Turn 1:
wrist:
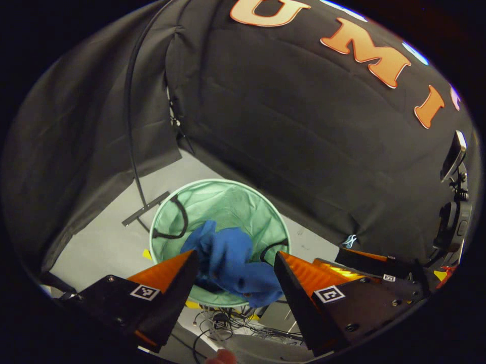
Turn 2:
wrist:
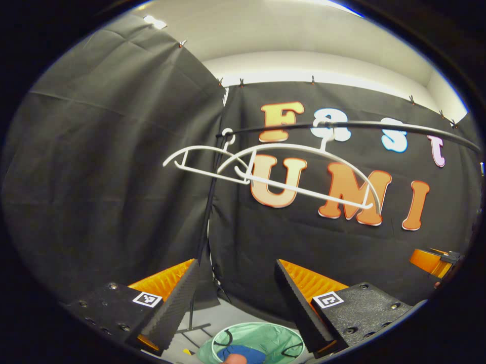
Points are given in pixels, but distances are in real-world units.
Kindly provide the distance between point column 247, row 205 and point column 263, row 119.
59.1 centimetres
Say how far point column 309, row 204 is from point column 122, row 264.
94.0 centimetres
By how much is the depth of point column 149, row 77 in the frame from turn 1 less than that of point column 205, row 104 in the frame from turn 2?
35.9 centimetres
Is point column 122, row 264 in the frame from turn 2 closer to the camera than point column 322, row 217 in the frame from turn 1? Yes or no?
yes
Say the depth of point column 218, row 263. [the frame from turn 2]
99.0 centimetres
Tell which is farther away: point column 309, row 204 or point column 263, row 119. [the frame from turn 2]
point column 263, row 119
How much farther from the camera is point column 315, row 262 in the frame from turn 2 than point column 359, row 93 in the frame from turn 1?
29.0 centimetres
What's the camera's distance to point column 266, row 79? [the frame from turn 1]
53.2 centimetres
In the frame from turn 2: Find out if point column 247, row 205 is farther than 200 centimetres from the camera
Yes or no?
no
